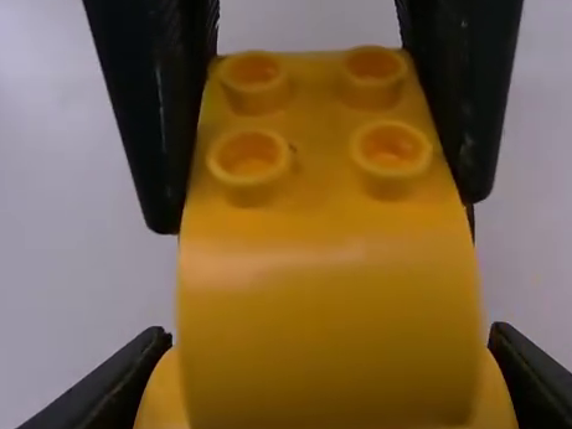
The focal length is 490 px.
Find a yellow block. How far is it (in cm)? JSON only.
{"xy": [329, 300], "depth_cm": 5.4}
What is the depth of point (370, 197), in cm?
6.1
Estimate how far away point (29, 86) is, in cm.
17.1
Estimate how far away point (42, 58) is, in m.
0.182
